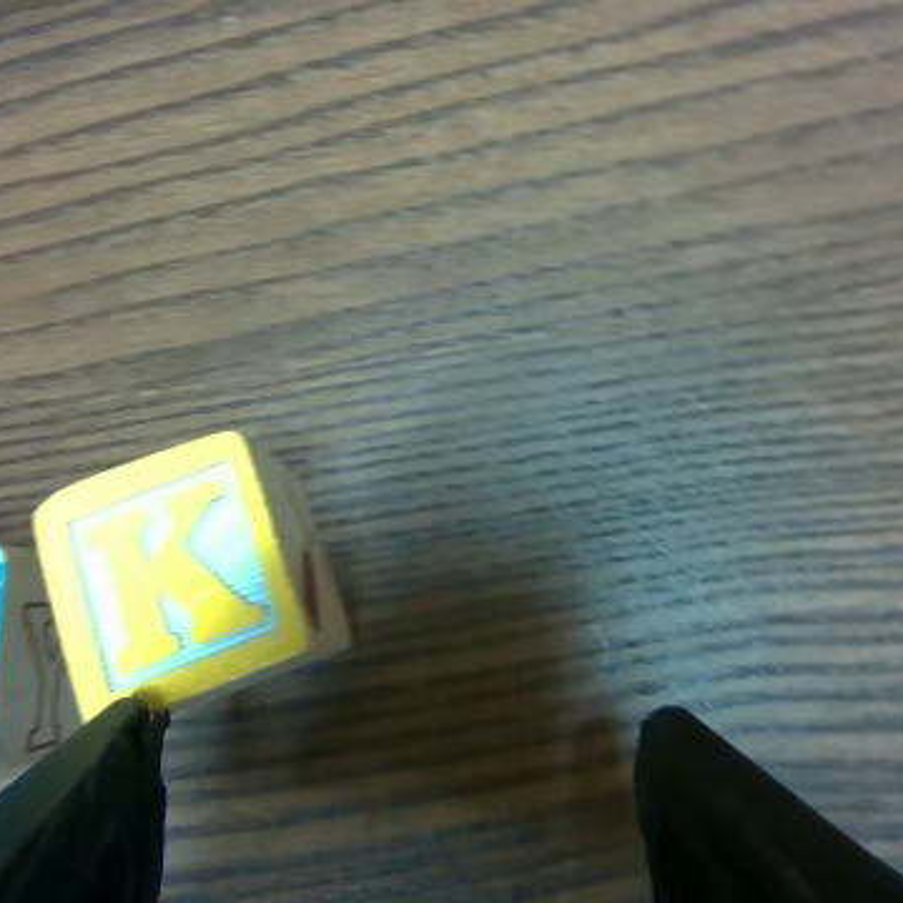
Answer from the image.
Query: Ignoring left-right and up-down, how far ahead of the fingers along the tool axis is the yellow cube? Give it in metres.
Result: 0.014
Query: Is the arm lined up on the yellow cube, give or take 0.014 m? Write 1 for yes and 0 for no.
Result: 0
